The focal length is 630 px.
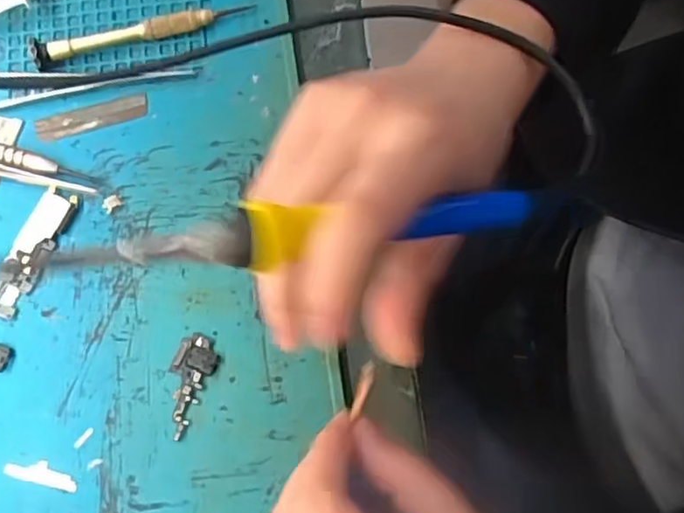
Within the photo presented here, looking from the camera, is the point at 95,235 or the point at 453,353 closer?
the point at 95,235

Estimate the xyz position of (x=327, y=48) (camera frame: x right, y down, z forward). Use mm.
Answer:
(-8, -109, 328)

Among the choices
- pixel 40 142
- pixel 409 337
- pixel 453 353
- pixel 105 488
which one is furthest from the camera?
pixel 453 353

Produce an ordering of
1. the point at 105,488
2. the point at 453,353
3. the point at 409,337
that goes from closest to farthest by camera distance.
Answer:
the point at 409,337, the point at 105,488, the point at 453,353

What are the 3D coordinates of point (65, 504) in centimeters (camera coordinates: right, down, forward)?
(-12.2, 10.9, 26.9)

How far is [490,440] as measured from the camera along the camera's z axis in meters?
0.491

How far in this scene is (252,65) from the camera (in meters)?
0.321

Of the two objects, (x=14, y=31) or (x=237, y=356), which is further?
(x=14, y=31)

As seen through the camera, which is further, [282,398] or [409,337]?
[282,398]

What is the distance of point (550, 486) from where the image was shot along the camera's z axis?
1.548 feet

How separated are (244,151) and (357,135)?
114 mm

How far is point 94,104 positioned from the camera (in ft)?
1.029

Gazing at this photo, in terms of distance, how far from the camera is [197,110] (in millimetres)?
318

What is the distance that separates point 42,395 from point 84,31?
19.0cm

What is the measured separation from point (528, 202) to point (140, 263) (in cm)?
17.6

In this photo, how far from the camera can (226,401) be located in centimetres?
28.5

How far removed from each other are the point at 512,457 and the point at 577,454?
0.151ft

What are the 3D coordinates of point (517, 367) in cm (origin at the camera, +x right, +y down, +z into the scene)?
(13.7, 8.7, 50.7)

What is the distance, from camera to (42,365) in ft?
0.929

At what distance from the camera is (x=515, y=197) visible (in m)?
0.241

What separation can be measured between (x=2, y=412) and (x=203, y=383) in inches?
3.65

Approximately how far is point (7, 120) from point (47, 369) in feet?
0.423

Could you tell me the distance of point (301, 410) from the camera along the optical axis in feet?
0.940
